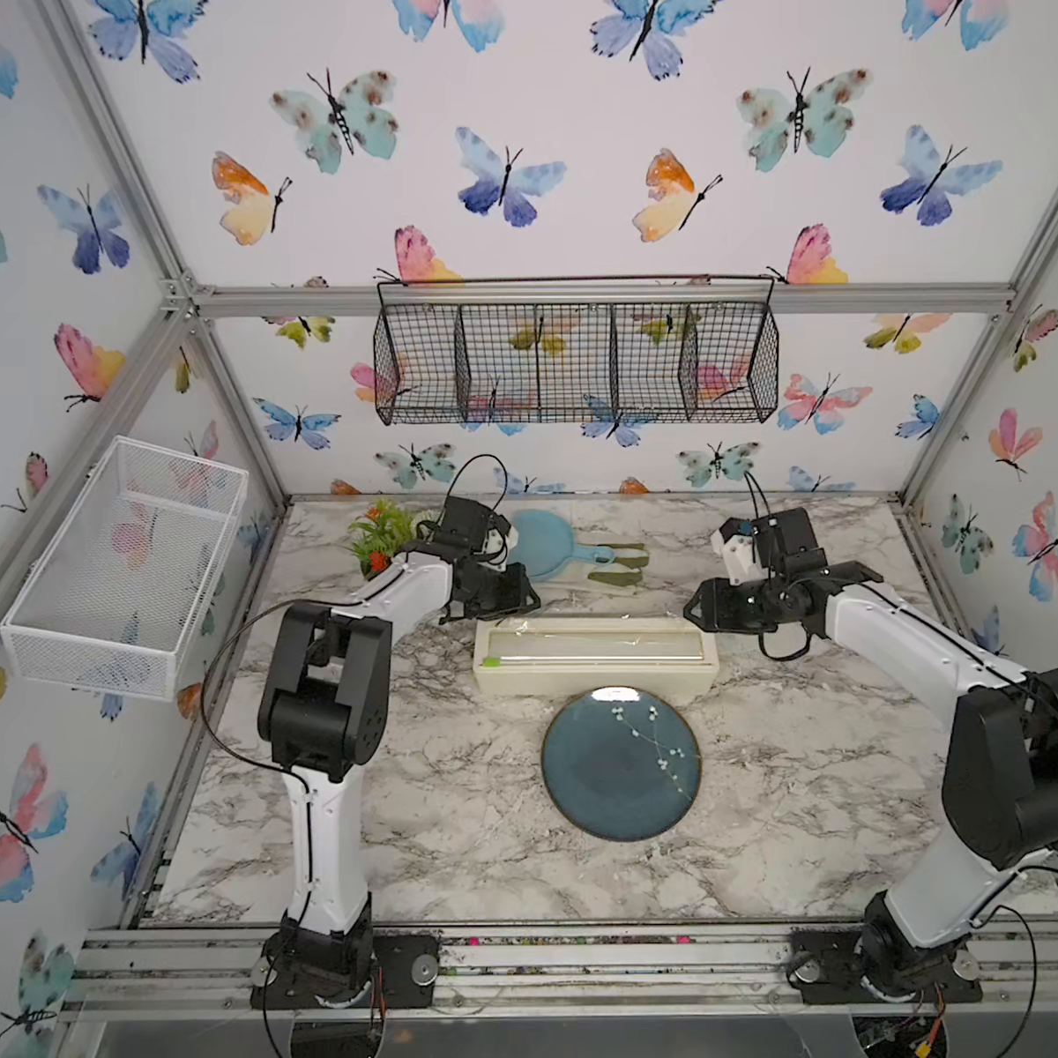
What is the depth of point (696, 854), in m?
0.839
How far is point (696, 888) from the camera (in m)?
0.812
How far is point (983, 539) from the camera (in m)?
1.066
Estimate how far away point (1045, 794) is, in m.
0.483
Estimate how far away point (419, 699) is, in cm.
97.3
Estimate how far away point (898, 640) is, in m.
0.574
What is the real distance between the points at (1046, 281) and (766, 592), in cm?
61.8
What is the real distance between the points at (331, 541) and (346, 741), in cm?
68.3
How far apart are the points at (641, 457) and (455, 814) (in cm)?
68.2
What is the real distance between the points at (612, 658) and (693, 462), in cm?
45.6
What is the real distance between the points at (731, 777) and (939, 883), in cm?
33.5
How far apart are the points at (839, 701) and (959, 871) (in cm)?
43.1
